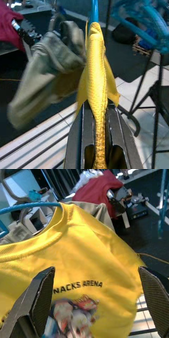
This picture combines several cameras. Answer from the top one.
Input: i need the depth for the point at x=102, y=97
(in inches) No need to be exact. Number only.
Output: 3
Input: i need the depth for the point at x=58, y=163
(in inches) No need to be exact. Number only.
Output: 30
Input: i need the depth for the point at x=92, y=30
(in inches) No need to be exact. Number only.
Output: 5
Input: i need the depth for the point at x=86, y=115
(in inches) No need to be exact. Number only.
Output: 3
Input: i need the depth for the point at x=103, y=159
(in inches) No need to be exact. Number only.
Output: 3
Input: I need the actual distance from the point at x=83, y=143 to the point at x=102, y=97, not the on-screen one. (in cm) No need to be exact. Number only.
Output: 3
